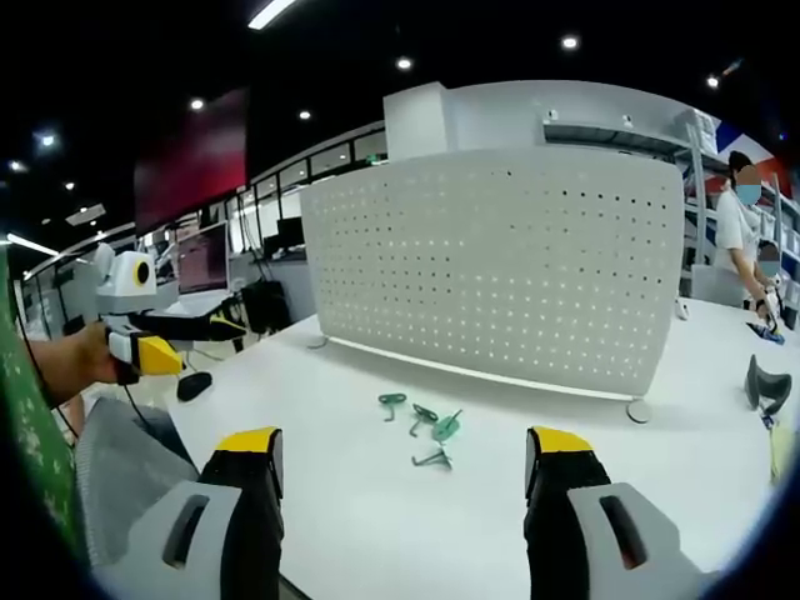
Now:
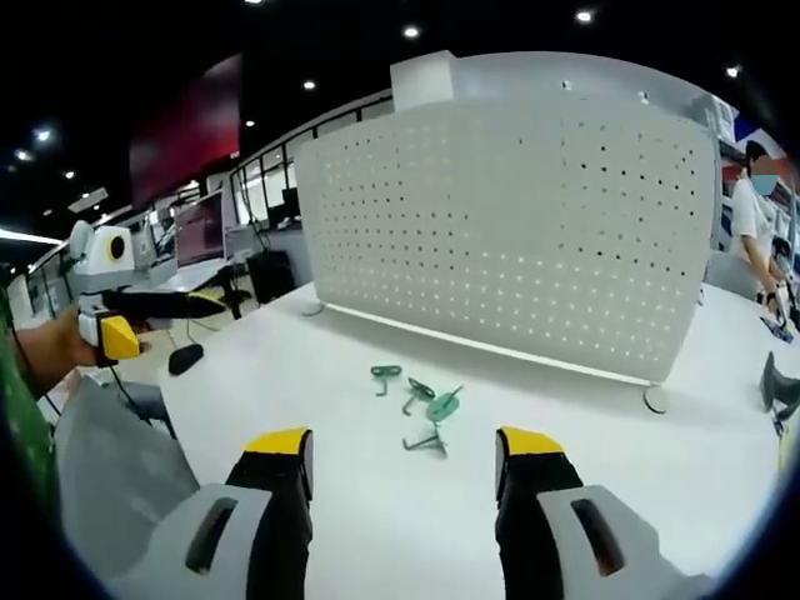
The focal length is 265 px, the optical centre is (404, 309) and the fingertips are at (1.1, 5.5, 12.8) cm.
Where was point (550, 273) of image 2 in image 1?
[537, 307]
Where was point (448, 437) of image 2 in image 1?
[452, 453]
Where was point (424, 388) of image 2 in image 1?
[428, 412]
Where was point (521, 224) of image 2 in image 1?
[510, 265]
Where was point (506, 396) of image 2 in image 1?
[500, 417]
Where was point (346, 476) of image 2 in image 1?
[361, 492]
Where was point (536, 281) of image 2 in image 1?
[525, 315]
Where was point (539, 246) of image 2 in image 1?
[526, 284]
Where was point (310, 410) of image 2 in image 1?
[319, 433]
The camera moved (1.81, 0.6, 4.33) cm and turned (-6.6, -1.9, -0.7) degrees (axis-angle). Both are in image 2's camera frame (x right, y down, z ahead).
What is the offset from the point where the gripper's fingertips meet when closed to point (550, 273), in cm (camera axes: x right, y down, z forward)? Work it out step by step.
In image 1: (537, 307)
Lens distortion: too large to triangulate
Estimated depth ≈ 30.0 cm
Right of the camera ≈ 18.7 cm
Down from the camera ≈ -4.7 cm
Offset = (right, down, depth) - fingertips = (18.7, -4.7, 30.0) - (1.1, 5.5, 12.8) = (17.6, -10.2, 17.2) cm
Between the fingers? no
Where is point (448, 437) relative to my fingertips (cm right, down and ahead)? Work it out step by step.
In image 1: (452, 453)
Lens distortion: too large to triangulate
Estimated depth ≈ 26.6 cm
Right of the camera ≈ 4.8 cm
Down from the camera ≈ 14.2 cm
Offset = (right, down, depth) - fingertips = (4.8, 14.2, 26.6) - (1.1, 5.5, 12.8) = (3.7, 8.7, 13.8) cm
Between the fingers? no
